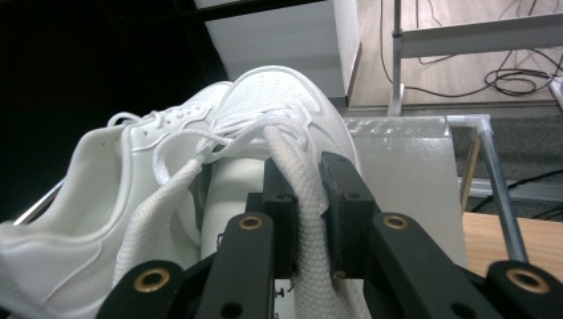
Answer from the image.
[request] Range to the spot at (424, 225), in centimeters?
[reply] 21.0 centimeters.
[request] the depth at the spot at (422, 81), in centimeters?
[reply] 175.3 centimeters.
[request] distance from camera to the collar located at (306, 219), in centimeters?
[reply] 8.5 centimeters.
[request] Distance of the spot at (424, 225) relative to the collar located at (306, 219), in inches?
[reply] 6.4 inches.
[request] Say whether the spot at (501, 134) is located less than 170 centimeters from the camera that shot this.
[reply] Yep.
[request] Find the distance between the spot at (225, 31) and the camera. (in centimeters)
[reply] 164.6 centimeters.
